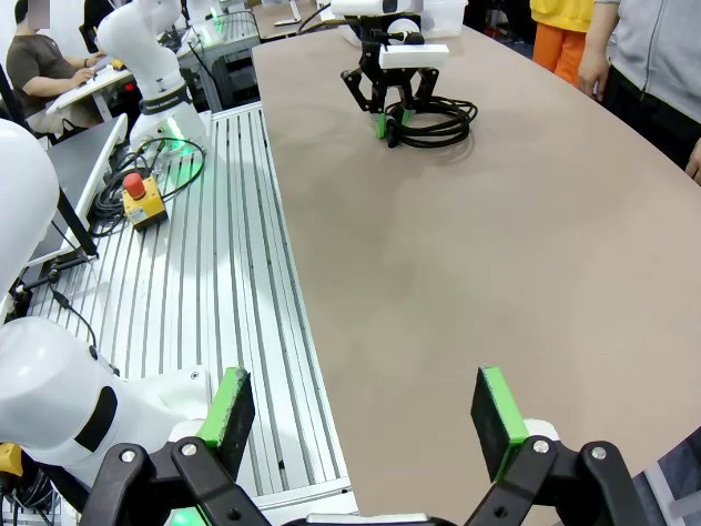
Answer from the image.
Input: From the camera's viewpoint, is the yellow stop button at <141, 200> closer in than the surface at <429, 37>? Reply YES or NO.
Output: YES.
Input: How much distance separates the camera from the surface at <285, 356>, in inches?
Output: ~19.9 inches.
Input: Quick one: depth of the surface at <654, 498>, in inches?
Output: ~12.3 inches.
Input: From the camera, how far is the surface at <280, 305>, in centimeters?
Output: ~56.4 centimeters.
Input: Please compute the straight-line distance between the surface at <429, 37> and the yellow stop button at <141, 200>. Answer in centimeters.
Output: ~76.5 centimeters.
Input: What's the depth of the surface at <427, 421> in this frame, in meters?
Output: ~0.284 meters.
